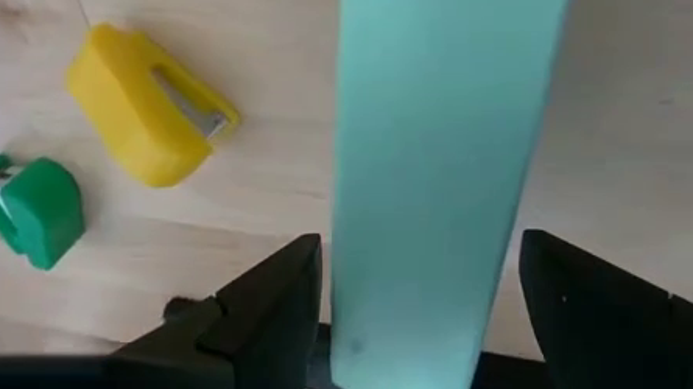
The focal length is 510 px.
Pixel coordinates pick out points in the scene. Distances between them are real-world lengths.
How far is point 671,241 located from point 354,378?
89 mm

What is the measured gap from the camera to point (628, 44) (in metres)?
0.10

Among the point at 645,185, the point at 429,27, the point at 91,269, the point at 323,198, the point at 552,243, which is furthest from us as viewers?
the point at 91,269

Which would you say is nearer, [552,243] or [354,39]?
[354,39]

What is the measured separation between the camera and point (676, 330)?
62 millimetres

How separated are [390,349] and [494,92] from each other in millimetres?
52

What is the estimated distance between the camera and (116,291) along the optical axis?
9.10 inches

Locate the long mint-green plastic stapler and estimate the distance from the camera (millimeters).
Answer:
(439, 133), 66 millimeters

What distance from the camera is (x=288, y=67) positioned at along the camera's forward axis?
121 millimetres

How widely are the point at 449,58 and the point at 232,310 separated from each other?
4.4cm

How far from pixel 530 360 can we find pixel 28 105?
18.6 cm

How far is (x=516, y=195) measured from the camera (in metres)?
0.07

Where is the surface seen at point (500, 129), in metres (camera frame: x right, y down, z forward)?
(0.020, -0.008, 0.064)

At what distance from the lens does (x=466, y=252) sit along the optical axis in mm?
77

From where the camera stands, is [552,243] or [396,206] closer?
[396,206]

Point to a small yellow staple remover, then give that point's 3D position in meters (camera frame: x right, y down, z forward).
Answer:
(148, 108), at (-0.045, -0.020, 0.117)

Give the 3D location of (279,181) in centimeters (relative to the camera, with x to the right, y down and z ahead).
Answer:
(-1.9, -0.4, 15.1)

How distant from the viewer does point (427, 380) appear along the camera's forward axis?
96 mm

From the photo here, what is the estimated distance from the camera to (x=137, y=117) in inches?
4.61
